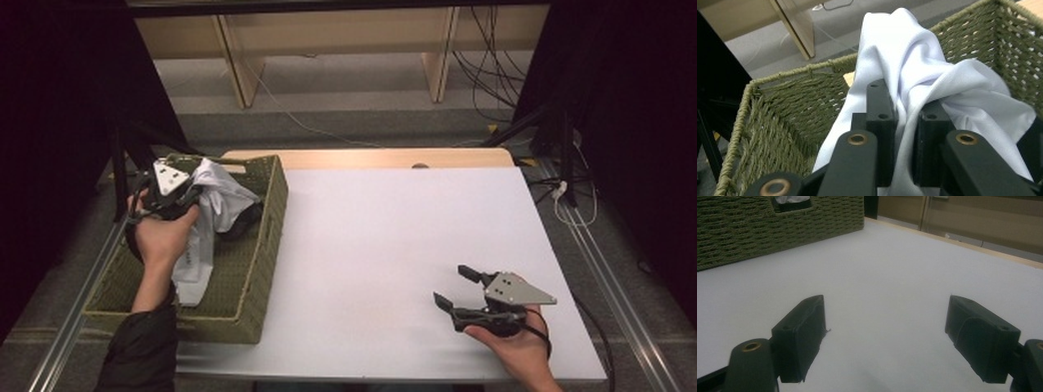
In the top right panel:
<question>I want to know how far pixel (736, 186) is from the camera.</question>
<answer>Roughly 0.181 m.</answer>
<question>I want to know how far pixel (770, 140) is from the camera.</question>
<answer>Roughly 0.242 m.</answer>
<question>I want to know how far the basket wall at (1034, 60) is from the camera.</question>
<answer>Roughly 0.203 m.</answer>
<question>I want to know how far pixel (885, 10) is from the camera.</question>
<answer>Roughly 1.952 m.</answer>
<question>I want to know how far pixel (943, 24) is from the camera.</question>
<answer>Roughly 0.236 m.</answer>
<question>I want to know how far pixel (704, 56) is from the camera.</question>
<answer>Roughly 1.087 m.</answer>
